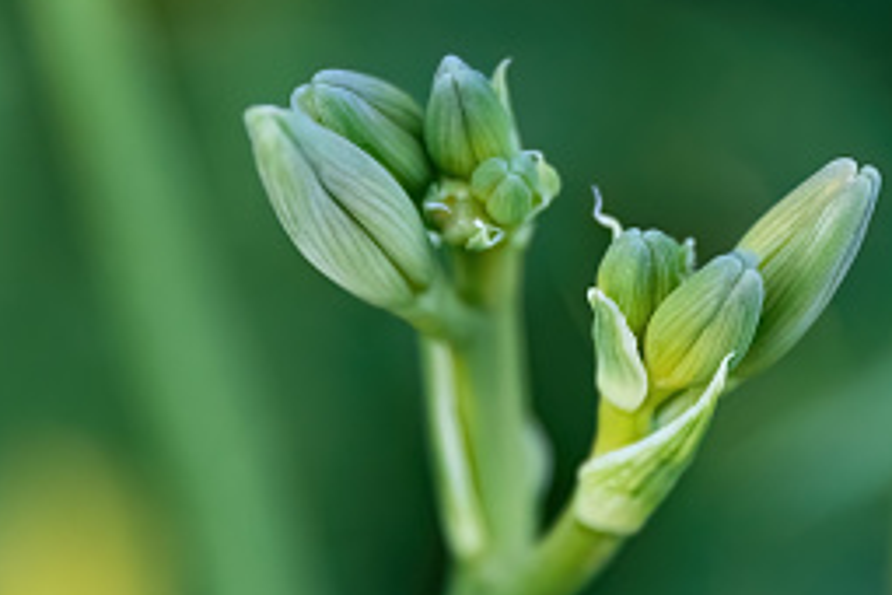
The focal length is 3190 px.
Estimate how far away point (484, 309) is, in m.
0.279
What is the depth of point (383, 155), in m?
0.277
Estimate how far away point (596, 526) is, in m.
0.275
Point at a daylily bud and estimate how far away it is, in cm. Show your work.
Position in the image: (806, 253)
Opposite edges: (743, 376), (851, 162)
Size in pixels = √((851 - 743)² + (376 - 162)²) = 240 px
Actual size ≈ 2.0 cm
Distance = focal length × actual size / size in pixels = 3190 × 2.0 / 240 = 26.6 cm
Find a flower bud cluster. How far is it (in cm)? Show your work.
Position in the image: (397, 176)
Opposite edges: (260, 176), (557, 180)
Size in pixels = √((557 - 260)² + (180 - 176)²) = 297 px
Actual size ≈ 2.5 cm
Distance = focal length × actual size / size in pixels = 3190 × 2.5 / 297 = 26.9 cm
